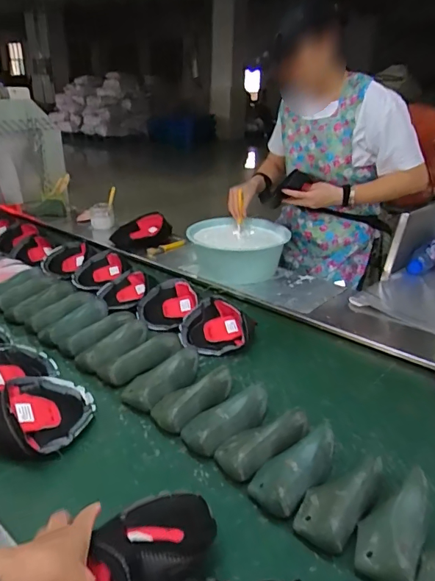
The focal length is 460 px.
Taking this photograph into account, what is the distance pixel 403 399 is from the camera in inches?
35.63

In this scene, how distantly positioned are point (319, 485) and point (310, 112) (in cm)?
113.3

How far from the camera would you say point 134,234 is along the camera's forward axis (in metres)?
1.713

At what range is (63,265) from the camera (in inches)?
58.87

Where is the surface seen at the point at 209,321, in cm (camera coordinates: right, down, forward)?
(-1.8, 7.4, 108.9)

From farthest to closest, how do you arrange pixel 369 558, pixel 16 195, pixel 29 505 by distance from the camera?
pixel 16 195 → pixel 29 505 → pixel 369 558

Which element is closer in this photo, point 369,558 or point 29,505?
point 369,558

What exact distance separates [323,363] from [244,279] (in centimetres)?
46.8

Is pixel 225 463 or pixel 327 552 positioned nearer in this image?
pixel 327 552

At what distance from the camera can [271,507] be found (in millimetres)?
654

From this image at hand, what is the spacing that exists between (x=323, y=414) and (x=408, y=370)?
0.876ft

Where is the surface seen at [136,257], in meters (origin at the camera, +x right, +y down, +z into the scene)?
(-0.281, -0.116, 1.583)

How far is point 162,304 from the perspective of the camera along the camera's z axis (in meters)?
1.190

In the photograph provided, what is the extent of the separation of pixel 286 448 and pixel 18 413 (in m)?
0.442

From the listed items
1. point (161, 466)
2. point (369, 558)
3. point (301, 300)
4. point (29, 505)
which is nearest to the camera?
point (369, 558)

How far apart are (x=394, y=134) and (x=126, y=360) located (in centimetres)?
97.2

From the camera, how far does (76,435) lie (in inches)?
30.20

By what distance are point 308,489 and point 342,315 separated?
87.0cm

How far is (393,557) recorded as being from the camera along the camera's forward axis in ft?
1.835

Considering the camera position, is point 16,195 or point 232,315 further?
point 16,195

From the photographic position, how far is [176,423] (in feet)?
2.600

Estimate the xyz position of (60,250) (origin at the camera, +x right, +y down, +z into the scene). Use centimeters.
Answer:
(-52.1, -13.3, 151.8)

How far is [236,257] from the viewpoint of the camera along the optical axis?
142.1cm
